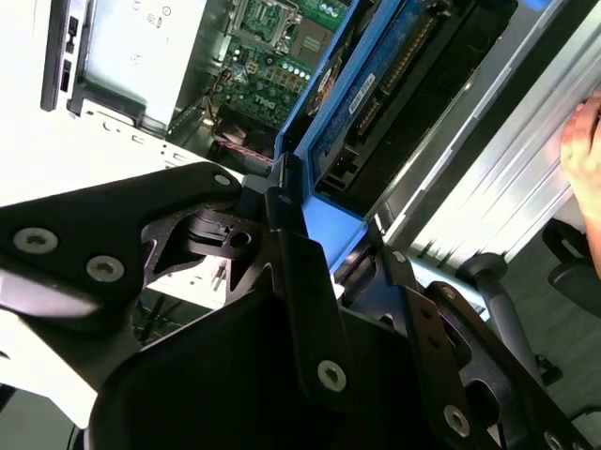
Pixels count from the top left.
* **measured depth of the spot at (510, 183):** 53.1 cm
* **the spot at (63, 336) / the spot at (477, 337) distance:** 10.2 cm
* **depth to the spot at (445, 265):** 60.5 cm
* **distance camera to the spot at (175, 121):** 34.6 cm
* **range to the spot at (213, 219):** 10.2 cm
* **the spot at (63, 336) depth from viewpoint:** 6.4 cm
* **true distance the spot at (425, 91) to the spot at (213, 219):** 7.6 cm
